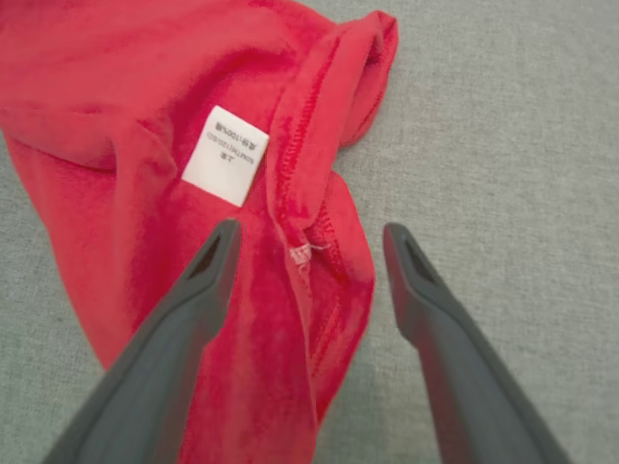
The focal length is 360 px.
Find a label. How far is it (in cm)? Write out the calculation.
Location: (224, 155)
Edges: (211, 193), (243, 120)
Apparent span = √((243 - 211)² + (193 - 120)²) = 80 px
Actual span ≈ 3.1 cm
Distance = focal length × actual span / apparent span = 360 × 3.1 / 80 = 13.9 cm
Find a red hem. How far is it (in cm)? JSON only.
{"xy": [316, 200], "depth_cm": 13.5}
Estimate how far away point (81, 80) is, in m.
0.142
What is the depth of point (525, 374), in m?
0.145
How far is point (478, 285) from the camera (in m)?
0.156
